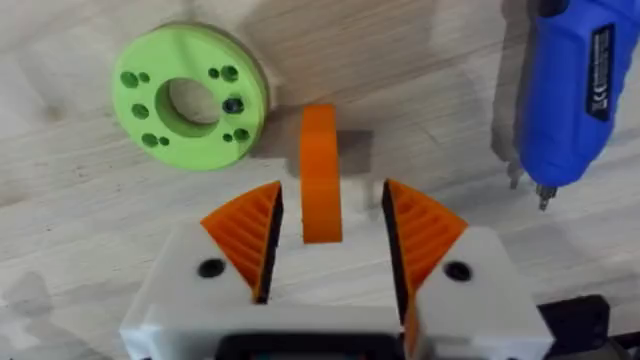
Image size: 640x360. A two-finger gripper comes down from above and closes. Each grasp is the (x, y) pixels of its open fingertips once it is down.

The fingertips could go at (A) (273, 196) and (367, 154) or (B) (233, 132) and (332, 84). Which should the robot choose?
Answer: A

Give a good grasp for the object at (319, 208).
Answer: [[283, 180], [360, 174]]

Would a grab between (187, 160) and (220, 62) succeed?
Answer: No

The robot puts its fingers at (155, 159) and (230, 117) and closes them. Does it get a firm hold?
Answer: No

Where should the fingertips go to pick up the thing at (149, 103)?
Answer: [[116, 32], [193, 96]]

